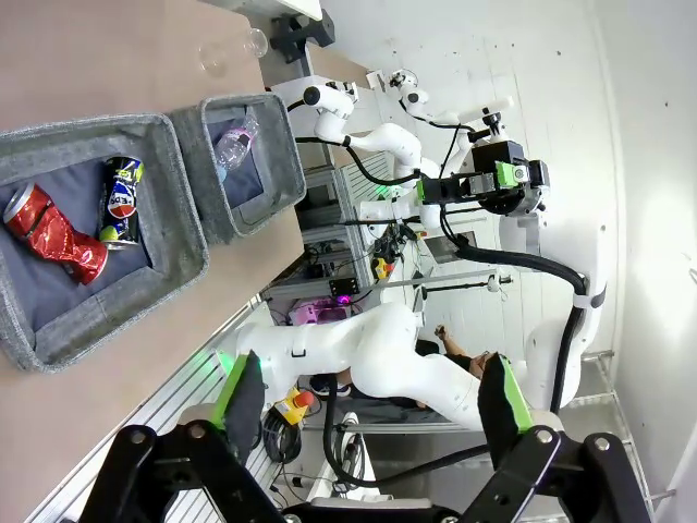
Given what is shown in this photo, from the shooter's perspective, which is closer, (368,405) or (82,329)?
(82,329)

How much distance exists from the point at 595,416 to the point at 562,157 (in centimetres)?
251.9

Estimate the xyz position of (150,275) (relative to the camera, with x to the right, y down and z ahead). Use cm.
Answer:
(-27.2, 1.1, 48.9)

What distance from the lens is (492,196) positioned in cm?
43.7

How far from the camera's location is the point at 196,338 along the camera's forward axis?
1.886 ft

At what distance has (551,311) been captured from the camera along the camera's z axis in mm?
3468

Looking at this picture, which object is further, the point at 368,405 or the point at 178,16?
the point at 368,405

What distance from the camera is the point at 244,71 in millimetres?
771

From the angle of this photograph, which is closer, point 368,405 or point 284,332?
point 284,332

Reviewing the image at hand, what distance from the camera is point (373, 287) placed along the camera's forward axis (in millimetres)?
2013

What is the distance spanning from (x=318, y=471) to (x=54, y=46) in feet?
3.850

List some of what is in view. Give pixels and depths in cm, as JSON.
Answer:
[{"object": "cans", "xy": [117, 195], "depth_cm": 40.3}]

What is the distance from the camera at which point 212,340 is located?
0.813 metres

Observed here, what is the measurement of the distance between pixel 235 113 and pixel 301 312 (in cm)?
208.4

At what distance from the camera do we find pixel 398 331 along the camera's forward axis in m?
0.770

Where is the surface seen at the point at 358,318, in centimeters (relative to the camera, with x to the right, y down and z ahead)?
(1.3, 11.2, 85.3)

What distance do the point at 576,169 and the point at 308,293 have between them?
2721 millimetres

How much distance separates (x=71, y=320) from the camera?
1.190 feet
